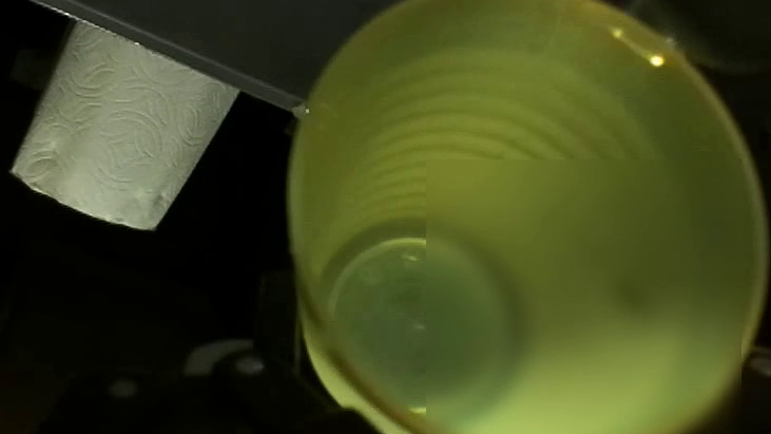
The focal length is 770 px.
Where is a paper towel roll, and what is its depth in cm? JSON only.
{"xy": [132, 109], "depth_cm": 58.6}
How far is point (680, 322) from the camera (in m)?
0.144
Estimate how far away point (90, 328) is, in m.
1.097
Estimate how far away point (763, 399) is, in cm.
10.8
